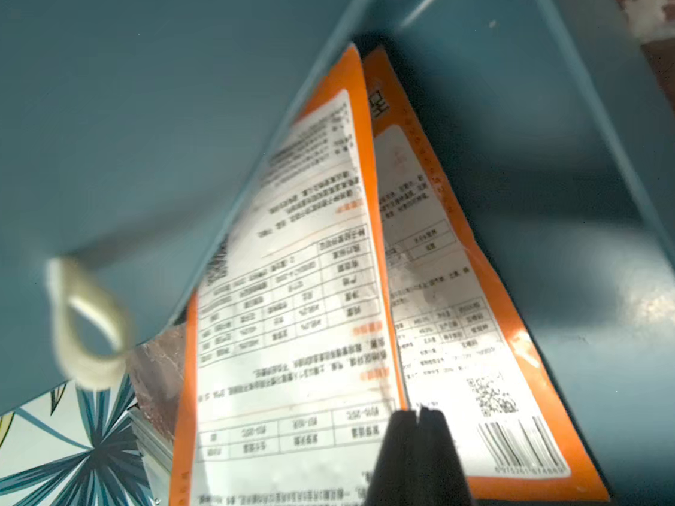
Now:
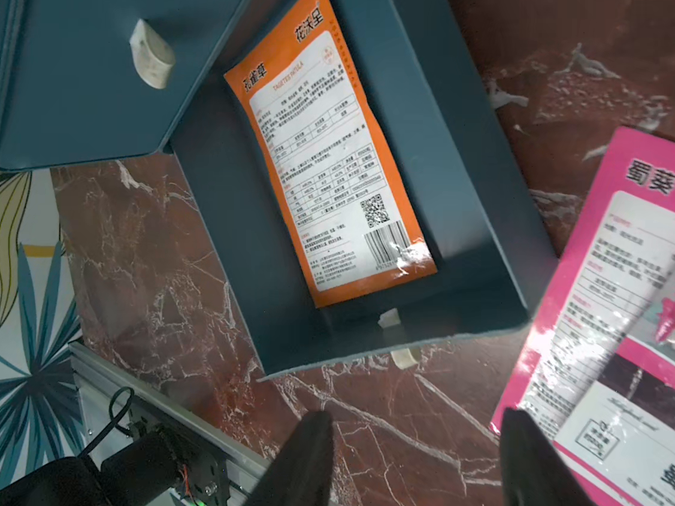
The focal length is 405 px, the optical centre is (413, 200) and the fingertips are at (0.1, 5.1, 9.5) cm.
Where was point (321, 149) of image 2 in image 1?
[394, 291]
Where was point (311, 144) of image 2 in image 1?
[376, 280]
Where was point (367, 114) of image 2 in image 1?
[473, 253]
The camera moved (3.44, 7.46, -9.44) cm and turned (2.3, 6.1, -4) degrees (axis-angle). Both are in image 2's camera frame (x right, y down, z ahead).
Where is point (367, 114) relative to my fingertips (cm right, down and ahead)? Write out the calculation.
Same point in image 1: (473, 253)
Lens distortion: small
Without the rotation = (473, 253) rotated by (-2.3, -6.1, 4) degrees = (425, 272)
Shift in y = 272 − 114 = 158 px
Pixels from centre = 272 − 200 = 72 px
Depth = (focal length × move down − pixels from centre × move ahead) ÷ shift = (405 × 7.46 − 72 × (-9.44)) ÷ 158 = (3021.3 − (-679.68)) ÷ 158 = 3700.98 ÷ 158 = 23.4 cm
Right of the camera ≈ -2.7 cm
Down from the camera ≈ -4.6 cm
From the fingertips = (right, down, depth) − fingertips = (-2.7, -4.6, 23.4) − (0.1, 5.1, 9.5) = (-2.8, -9.7, 13.9) cm
Between the fingers? no
